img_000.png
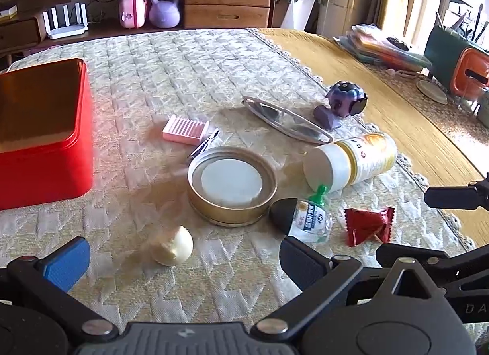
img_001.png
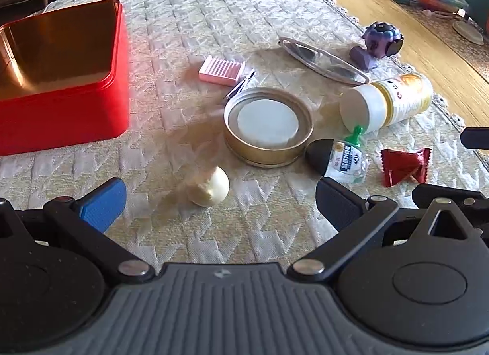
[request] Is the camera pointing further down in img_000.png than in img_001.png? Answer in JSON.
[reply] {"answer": "no"}
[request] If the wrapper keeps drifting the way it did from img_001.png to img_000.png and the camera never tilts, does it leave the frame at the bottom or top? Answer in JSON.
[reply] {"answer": "bottom"}
